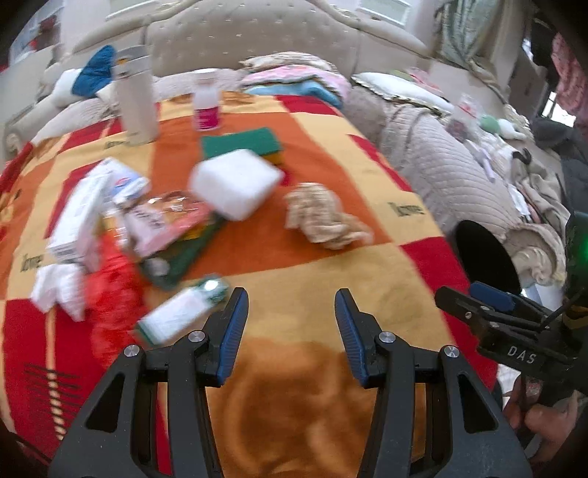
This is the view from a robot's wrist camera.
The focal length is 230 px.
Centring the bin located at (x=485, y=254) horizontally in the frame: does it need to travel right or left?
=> left
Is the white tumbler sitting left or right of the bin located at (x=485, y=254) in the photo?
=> left
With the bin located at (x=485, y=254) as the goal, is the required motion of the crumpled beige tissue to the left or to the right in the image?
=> right
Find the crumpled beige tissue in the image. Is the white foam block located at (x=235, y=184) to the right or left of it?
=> left
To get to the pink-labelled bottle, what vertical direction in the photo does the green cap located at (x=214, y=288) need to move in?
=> up
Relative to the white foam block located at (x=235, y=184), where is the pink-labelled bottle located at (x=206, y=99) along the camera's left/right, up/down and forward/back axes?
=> left by 0.089 metres; up by 0.177 metres; forward by 0.114 metres
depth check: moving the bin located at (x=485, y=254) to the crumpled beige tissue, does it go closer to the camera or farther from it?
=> closer
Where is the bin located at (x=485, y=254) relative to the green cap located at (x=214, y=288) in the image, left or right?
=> right
